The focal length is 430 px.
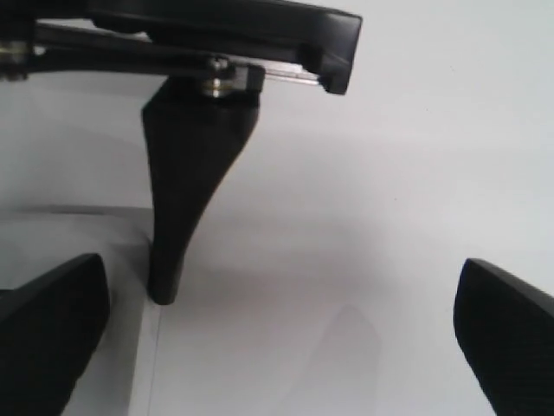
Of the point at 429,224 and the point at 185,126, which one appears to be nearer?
the point at 185,126

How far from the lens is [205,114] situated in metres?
0.090

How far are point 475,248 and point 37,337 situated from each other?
5.82 inches

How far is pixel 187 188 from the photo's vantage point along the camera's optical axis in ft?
0.334

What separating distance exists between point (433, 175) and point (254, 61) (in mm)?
106

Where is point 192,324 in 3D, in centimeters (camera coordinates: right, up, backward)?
(-2.9, -4.7, -15.0)

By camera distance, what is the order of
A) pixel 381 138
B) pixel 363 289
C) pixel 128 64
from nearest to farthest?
pixel 128 64 → pixel 363 289 → pixel 381 138

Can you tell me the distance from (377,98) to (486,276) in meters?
0.103

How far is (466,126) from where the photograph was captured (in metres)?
0.186

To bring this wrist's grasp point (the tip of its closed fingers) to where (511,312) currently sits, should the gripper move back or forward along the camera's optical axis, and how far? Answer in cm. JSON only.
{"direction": "back", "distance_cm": 2.3}

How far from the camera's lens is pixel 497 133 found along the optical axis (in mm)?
185

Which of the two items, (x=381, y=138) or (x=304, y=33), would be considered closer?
(x=304, y=33)

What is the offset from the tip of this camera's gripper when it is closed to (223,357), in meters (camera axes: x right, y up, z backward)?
(-0.019, -0.024, -0.027)

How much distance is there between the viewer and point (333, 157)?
0.177m

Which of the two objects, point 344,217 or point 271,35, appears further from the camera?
point 344,217

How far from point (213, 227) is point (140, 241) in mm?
34

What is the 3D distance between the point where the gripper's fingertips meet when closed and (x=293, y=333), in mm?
36

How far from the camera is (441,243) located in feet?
0.544

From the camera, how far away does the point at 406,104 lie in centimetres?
18.8

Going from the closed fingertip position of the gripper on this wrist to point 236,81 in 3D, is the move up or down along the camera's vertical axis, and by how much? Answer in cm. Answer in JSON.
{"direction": "up", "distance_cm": 5.8}

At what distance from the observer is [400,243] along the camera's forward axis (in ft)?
0.541

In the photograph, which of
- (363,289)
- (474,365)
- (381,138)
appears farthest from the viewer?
(381,138)

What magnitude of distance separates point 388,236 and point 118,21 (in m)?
0.122

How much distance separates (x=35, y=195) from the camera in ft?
0.538

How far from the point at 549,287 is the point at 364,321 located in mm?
72

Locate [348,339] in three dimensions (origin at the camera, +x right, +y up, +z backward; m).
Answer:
(0.026, -0.053, -0.151)

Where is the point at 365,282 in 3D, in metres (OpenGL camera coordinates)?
(0.033, -0.034, -0.159)
